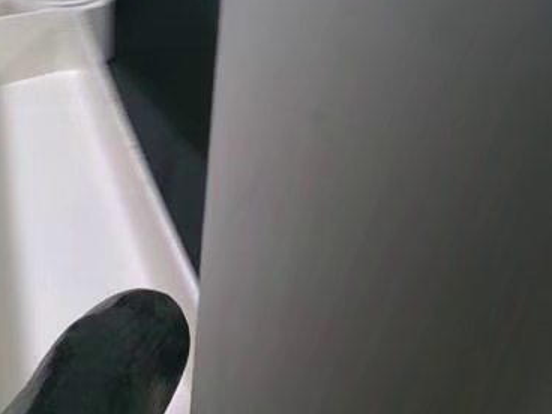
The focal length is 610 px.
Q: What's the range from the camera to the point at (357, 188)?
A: Roughly 5 cm.
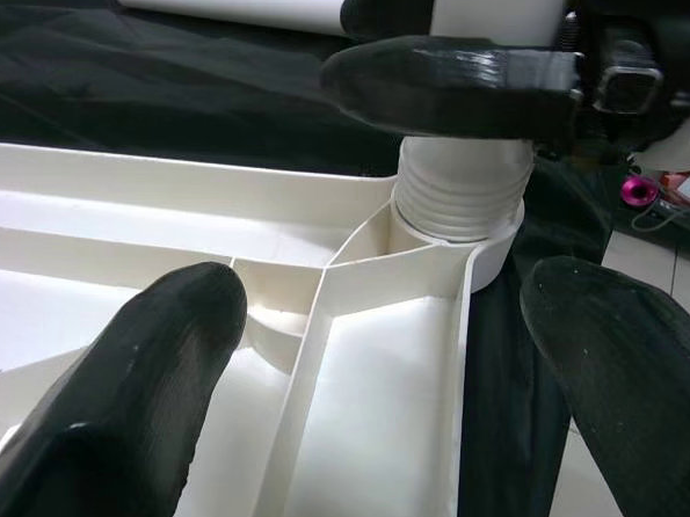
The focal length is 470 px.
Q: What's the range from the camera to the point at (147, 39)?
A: Roughly 35 cm.
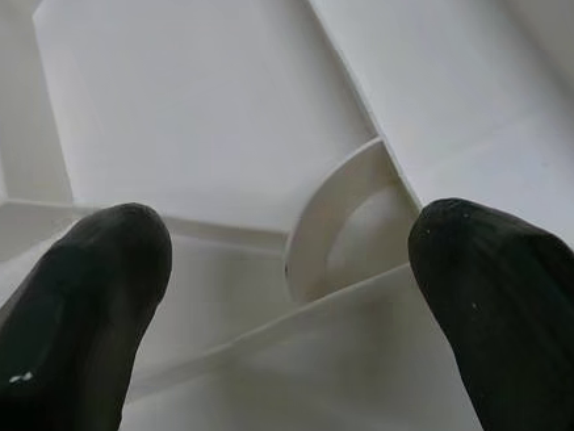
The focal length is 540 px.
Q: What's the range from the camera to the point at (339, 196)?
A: Roughly 14 cm.
